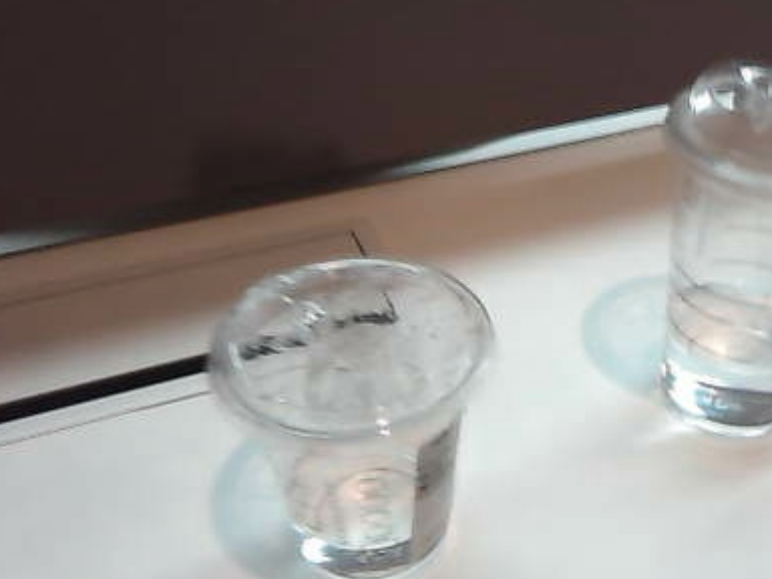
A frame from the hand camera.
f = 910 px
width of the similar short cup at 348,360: 8.3 centimetres
